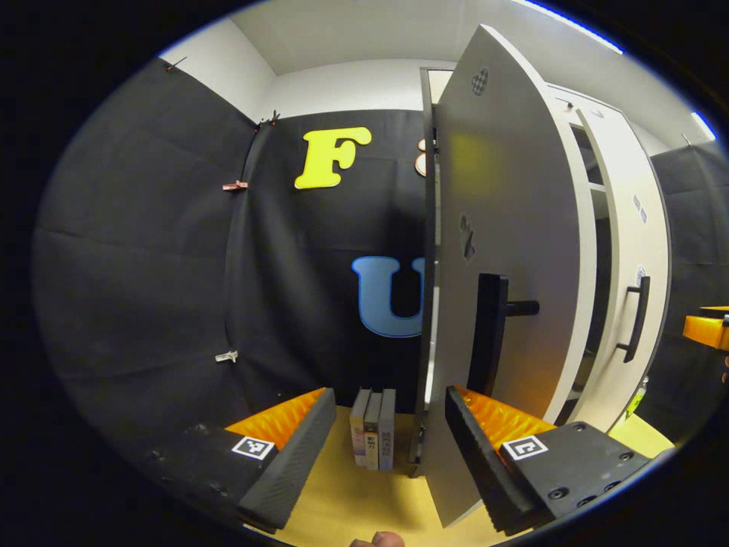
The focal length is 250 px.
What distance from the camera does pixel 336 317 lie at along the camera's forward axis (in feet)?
2.849

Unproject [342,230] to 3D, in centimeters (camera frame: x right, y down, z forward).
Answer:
(-8.2, -17.4, 85.7)

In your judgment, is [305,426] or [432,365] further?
[432,365]

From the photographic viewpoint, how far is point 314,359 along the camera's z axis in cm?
87.3

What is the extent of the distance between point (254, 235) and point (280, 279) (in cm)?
21.5

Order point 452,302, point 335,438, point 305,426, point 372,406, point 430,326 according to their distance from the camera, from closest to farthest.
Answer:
1. point 305,426
2. point 452,302
3. point 430,326
4. point 372,406
5. point 335,438

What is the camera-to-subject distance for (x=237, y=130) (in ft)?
2.406

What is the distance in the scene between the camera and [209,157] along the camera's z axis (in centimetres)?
63.2

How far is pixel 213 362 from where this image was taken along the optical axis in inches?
26.15

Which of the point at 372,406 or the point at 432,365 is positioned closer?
the point at 432,365

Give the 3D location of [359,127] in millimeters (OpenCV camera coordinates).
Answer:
(-40, -691, 845)

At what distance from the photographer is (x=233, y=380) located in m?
0.736

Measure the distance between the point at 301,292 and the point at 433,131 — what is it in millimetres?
722

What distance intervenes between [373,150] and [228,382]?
1.131m

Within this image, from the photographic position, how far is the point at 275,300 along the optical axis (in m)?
0.863

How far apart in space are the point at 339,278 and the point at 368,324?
0.217 m

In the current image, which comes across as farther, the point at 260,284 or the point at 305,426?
the point at 260,284

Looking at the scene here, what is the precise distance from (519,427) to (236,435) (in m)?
0.124

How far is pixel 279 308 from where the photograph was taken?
86.5 centimetres

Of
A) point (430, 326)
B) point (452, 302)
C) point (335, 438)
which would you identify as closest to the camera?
point (452, 302)

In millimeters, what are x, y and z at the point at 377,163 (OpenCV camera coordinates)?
(40, -475, 840)

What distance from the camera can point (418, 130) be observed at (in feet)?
2.724

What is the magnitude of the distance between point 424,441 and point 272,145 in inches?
48.57
